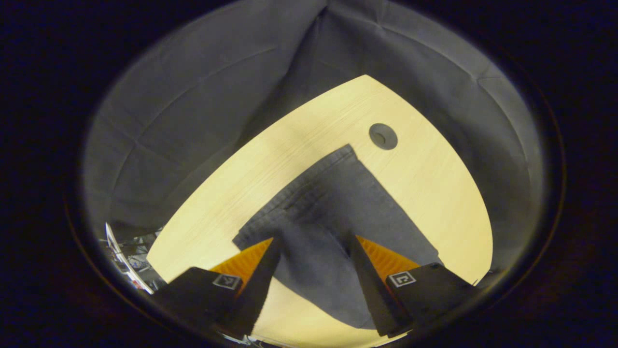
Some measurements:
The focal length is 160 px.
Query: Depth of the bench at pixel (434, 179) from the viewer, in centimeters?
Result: 18.2cm
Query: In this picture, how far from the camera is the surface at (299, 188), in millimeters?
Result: 185mm
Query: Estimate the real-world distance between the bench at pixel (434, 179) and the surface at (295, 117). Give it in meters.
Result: 0.239m
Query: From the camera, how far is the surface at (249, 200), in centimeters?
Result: 19.0cm
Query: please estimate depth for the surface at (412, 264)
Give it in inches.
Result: 3.0in
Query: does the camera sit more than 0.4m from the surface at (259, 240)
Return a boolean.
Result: false
